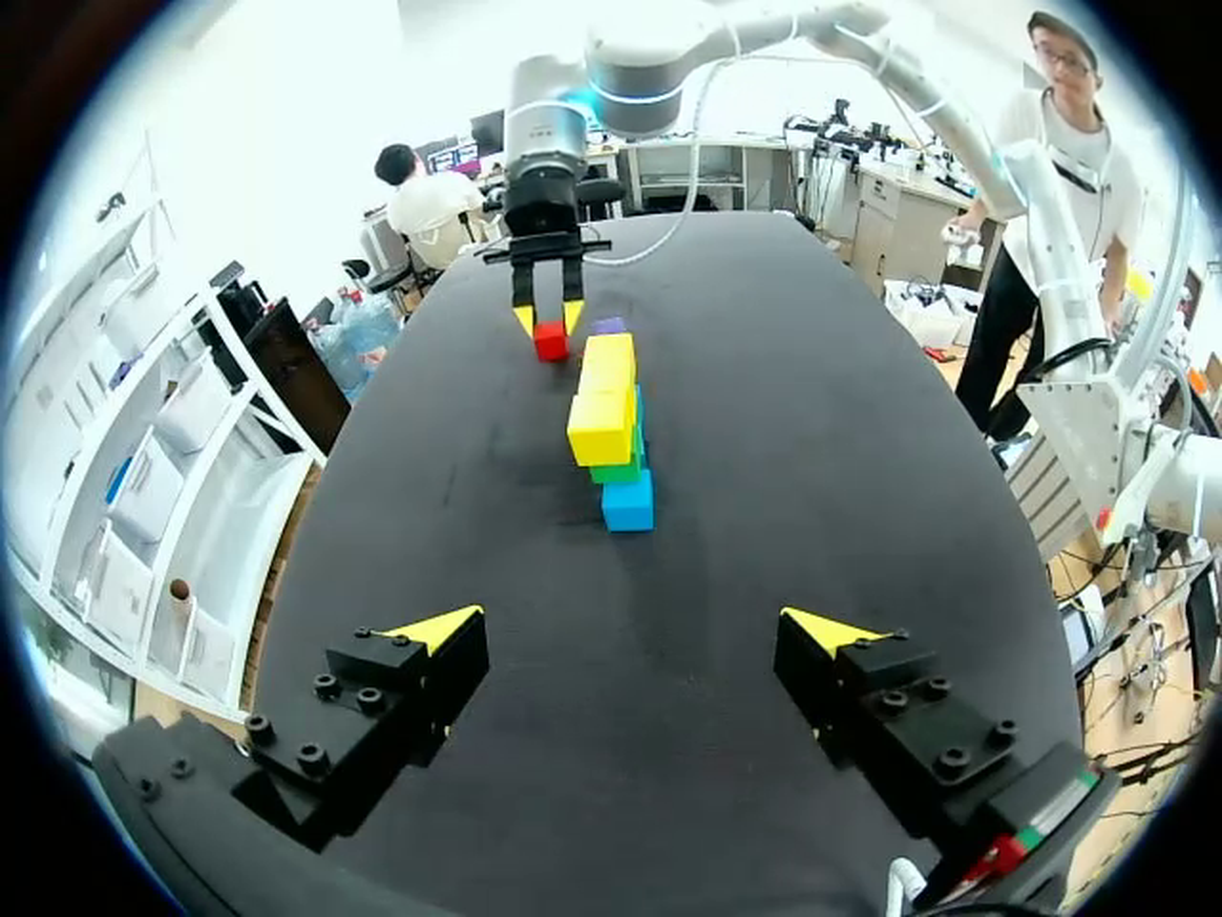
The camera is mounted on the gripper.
On the screen, to get to the blue cube near (625, 501), which vertical direction does the red cube near (548, 333) need to take?
down
Is the yellow cube near (600, 419) narrow enough to go between the gripper's fingers at their full opening of 2 cm? (Y/N)
N.
The location of the red cube near (548, 333): how do I move the yellow cube near (600, 419) there, using the camera's left/right, up/down and forward/back? Give it in centimetres. Positive means right and up and forward.
-6.5, +10.8, +16.8
If the blue cube near (625, 501) is the reference, is the red cube near (548, 333) farther from the camera or closer?
farther
